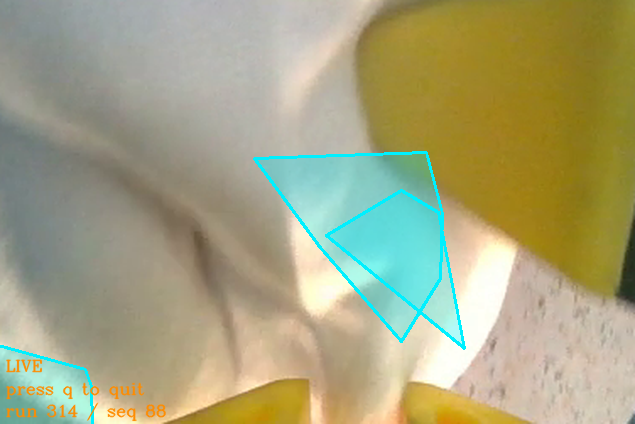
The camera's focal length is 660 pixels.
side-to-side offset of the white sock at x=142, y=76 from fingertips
Left by 23 millimetres
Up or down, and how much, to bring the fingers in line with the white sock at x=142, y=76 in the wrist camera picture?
Up by 50 millimetres
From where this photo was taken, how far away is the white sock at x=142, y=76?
71 millimetres
